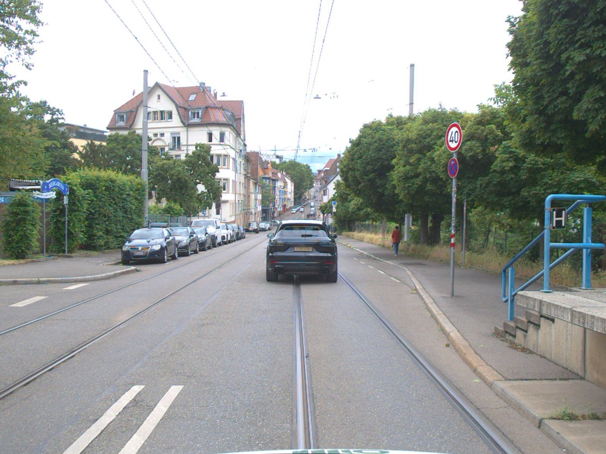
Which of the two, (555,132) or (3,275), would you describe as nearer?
(555,132)

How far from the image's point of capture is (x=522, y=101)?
1061cm

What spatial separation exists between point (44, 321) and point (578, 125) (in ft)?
31.0

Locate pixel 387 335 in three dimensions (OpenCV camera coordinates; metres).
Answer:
(1.24, 1.52, 9.01)

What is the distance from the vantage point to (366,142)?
3030cm

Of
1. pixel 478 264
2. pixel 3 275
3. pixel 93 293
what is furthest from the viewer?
pixel 478 264

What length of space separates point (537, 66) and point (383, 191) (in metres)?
20.5

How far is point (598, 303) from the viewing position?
5.07 metres

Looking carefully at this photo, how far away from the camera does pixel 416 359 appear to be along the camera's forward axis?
24.1 feet

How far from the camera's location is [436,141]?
921 inches

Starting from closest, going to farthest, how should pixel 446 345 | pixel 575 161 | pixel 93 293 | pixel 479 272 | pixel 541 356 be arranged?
pixel 541 356 → pixel 446 345 → pixel 575 161 → pixel 93 293 → pixel 479 272

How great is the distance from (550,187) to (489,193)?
255 cm

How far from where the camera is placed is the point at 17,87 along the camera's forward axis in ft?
65.4

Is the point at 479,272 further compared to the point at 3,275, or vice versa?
the point at 479,272

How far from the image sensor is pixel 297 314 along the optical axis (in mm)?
11114

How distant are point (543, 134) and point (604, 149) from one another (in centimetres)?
237

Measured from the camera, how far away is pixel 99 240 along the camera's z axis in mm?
29452

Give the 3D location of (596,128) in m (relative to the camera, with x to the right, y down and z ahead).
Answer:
(4.40, -1.40, 9.11)

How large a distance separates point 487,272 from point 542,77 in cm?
1132

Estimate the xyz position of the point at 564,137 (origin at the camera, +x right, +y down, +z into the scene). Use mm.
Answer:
(4463, -1457, 10395)

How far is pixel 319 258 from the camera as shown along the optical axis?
15.8 m

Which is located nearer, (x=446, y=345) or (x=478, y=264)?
(x=446, y=345)

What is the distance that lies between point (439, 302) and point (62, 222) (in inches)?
740
